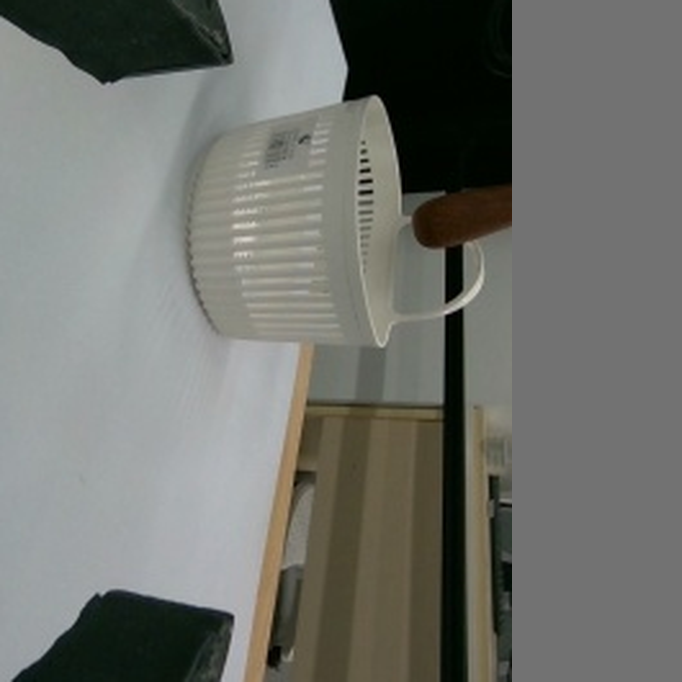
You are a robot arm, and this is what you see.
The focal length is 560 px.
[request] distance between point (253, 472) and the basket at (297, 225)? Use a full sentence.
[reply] The distance from point (253, 472) to the basket at (297, 225) is 19.7 cm.
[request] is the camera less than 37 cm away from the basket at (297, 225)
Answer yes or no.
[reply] yes
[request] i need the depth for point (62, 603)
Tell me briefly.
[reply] The scene depth at point (62, 603) is 23.0 cm.
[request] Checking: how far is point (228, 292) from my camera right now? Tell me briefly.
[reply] The scene depth at point (228, 292) is 31.7 cm.
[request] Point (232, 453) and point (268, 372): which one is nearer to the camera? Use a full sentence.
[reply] When point (232, 453) and point (268, 372) are compared by distance to the camera, the closer is point (232, 453).
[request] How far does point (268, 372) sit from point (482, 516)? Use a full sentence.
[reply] The vector from point (482, 516) to point (268, 372) has a length of 107.5 cm.
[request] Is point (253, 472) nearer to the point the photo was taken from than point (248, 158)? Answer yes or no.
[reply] no
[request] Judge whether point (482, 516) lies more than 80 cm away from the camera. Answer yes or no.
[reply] yes
